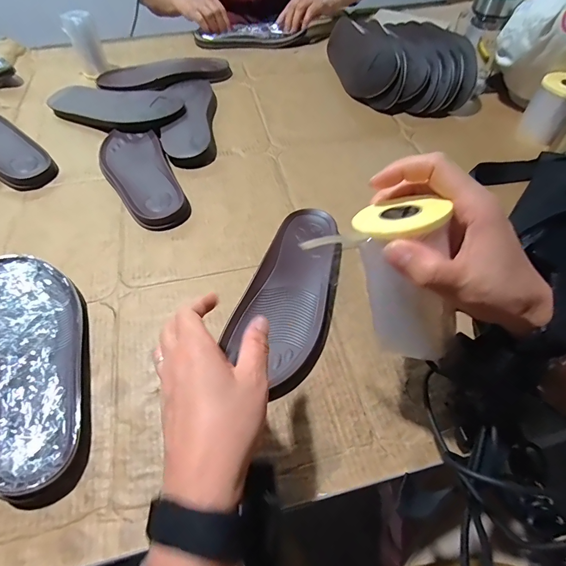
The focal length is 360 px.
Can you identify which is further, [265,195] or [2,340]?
[265,195]

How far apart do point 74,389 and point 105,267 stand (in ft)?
0.525

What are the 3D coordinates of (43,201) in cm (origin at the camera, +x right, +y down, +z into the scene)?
(-35.5, -12.1, 53.2)

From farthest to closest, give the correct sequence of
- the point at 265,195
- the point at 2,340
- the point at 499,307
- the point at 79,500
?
the point at 265,195 > the point at 2,340 > the point at 79,500 > the point at 499,307

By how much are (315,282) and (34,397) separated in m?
0.297

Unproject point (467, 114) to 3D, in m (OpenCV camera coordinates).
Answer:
(0.346, -0.316, 0.673)

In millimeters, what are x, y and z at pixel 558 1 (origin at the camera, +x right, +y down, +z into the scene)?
(427, -436, 555)

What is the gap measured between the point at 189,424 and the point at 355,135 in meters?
0.554

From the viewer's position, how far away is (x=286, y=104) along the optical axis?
2.223 ft

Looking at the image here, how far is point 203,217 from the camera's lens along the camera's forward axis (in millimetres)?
501

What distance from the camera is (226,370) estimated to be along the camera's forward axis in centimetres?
23.6

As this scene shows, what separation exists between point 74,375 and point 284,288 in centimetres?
23.1

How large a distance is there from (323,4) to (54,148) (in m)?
0.653

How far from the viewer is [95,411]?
0.349 meters

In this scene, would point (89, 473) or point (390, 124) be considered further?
point (390, 124)

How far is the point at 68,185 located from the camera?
0.551m

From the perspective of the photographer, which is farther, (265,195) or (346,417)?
(265,195)

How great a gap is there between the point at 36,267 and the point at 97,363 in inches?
5.54

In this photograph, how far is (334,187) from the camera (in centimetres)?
53.2

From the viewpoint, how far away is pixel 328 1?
2.697ft

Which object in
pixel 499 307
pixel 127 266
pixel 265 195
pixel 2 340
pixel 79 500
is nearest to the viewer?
pixel 499 307

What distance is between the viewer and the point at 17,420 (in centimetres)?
31.7

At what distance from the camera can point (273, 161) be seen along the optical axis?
580 millimetres
